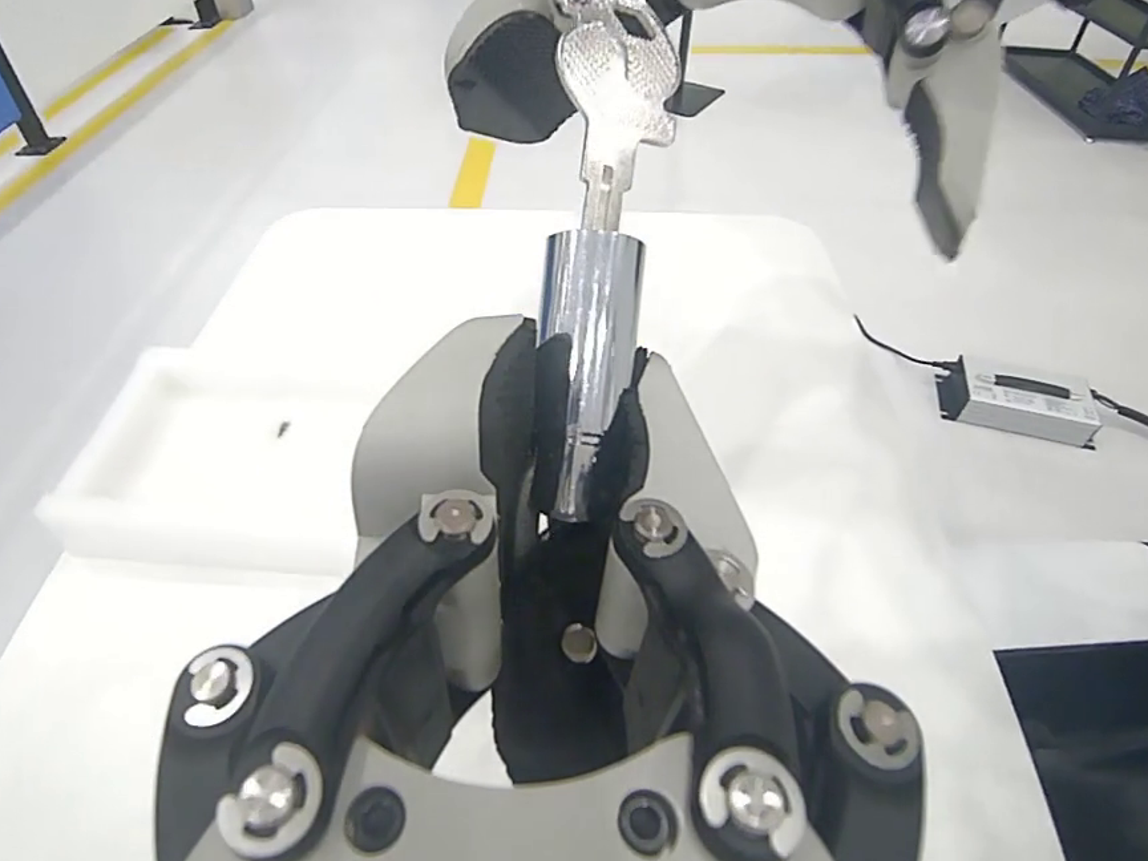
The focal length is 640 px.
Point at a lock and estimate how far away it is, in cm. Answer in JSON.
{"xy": [593, 324], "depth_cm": 11.7}
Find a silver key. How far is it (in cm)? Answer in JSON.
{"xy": [614, 98], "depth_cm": 12.7}
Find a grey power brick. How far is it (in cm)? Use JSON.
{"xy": [1019, 397], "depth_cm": 121.8}
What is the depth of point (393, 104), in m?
2.494
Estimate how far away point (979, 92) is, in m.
0.138
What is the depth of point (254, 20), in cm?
342.7
